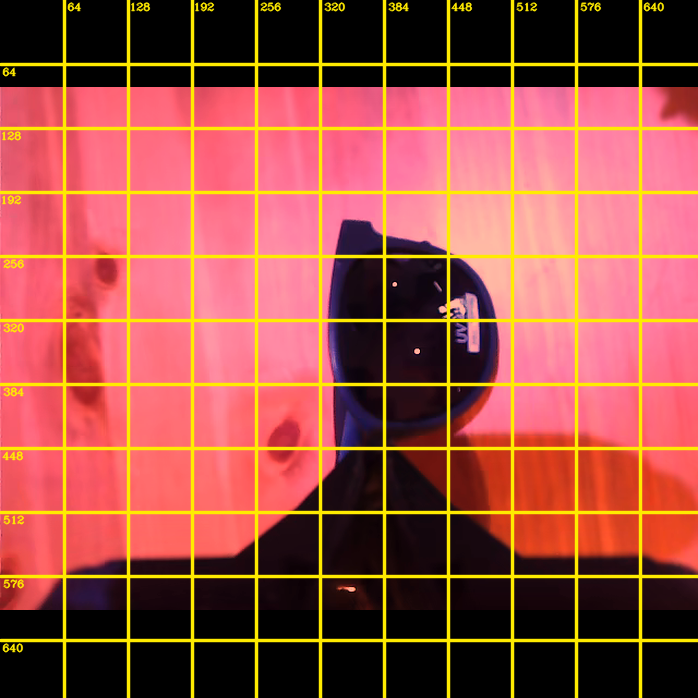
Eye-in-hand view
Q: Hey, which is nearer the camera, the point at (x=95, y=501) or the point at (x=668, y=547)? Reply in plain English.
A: That's the point at (x=668, y=547).
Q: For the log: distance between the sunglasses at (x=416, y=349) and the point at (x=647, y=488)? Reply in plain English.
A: 8.0 centimetres
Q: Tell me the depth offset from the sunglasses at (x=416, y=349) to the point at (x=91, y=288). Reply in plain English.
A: The point at (x=91, y=288) is farther by 6.3 centimetres.
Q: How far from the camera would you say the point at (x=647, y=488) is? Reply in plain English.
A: That's 14.5 centimetres.
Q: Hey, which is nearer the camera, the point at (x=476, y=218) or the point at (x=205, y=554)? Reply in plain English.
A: The point at (x=476, y=218) sits closer.
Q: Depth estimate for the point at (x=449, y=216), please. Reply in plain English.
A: Close to 16.2 centimetres.
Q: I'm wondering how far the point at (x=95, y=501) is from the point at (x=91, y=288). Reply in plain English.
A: roughly 8.7 centimetres
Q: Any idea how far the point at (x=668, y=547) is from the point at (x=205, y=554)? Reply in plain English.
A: Somewhere around 15.5 centimetres.
